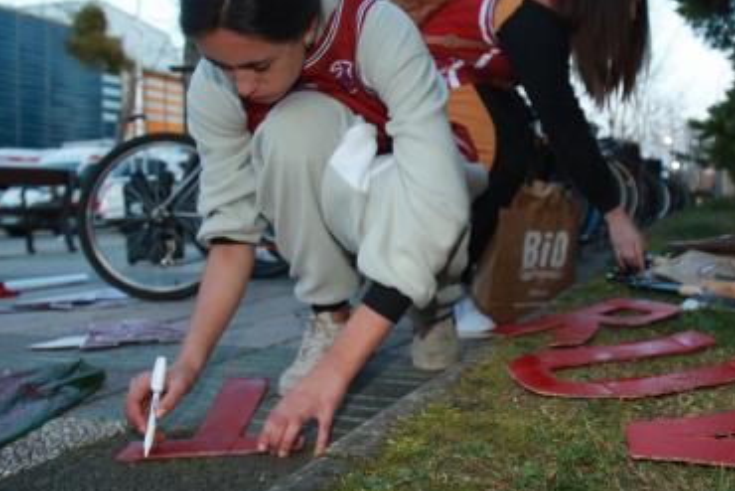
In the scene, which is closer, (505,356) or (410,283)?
(410,283)

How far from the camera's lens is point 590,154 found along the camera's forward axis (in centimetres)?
214

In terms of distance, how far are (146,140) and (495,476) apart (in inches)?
118

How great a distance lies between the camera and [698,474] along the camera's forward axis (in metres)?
1.05

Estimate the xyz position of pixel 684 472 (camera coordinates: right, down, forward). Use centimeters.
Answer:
(49, 36, 106)

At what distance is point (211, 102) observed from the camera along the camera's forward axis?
1694mm

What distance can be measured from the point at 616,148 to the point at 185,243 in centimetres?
358

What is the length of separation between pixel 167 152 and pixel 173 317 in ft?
3.34

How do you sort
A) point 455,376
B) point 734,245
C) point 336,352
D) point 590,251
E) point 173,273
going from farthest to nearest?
1. point 590,251
2. point 173,273
3. point 734,245
4. point 455,376
5. point 336,352

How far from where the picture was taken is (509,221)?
7.18ft

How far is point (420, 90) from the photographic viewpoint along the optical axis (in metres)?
1.43

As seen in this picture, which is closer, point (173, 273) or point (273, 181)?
point (273, 181)

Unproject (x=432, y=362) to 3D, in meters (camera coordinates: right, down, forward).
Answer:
(0.18, 0.31, 1.92)

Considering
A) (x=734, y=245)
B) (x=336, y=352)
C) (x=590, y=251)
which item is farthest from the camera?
(x=590, y=251)

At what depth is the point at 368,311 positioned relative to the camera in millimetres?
1305

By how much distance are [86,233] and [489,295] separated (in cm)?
216

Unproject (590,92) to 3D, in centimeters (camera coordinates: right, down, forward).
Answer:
(72, -49, 221)

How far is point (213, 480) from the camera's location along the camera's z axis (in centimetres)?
133

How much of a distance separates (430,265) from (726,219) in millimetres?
4158

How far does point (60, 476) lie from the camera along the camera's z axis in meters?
1.42

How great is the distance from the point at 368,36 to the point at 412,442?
0.82 m

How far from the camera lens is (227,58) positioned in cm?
145

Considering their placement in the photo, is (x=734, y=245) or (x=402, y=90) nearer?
(x=402, y=90)
